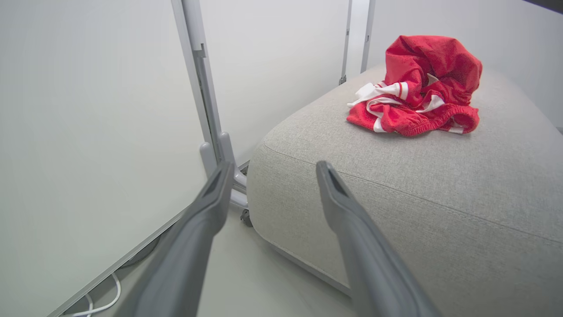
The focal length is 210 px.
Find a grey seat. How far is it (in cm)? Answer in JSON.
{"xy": [458, 193], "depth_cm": 25.9}
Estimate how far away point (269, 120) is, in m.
0.89
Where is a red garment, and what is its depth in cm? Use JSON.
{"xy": [415, 104], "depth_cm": 35.5}
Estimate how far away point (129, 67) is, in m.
0.42
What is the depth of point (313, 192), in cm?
34.6
